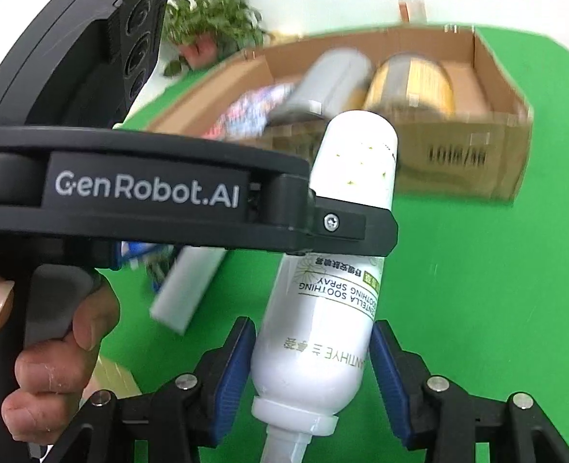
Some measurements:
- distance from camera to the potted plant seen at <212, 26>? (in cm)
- 83.7 cm.
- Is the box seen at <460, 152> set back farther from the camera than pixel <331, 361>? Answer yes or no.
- Yes.
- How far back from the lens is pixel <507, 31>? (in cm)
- 58.9 cm.
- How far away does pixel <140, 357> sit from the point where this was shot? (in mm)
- 209 mm.
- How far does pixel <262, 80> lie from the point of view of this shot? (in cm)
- 46.5 cm.
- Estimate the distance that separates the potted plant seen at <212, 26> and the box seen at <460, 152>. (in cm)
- 99.3 cm.
